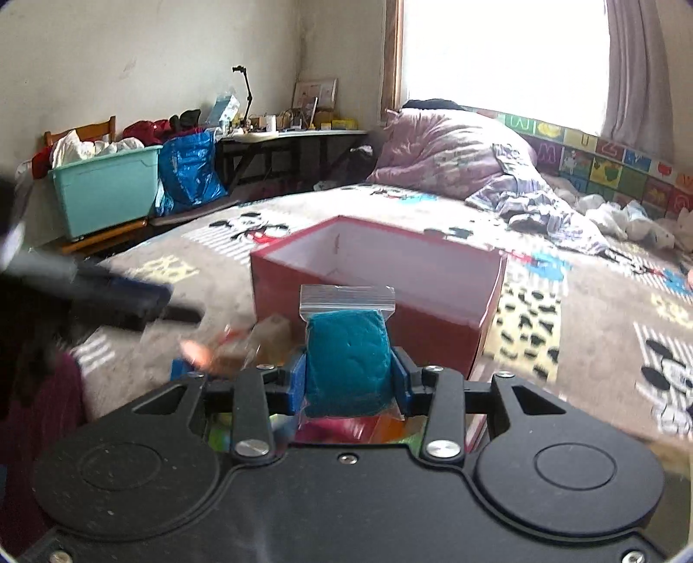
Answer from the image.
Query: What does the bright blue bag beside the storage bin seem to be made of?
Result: Shiny plastic
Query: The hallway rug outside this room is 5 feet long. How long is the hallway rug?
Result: The hallway rug is 5 feet long.
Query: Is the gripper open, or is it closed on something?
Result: The gripper is closed on a small clear bag with something teal inside.
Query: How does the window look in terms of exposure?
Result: The window is overexposed and looks almost completely white.
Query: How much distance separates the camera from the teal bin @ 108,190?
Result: 97.4 centimetres.
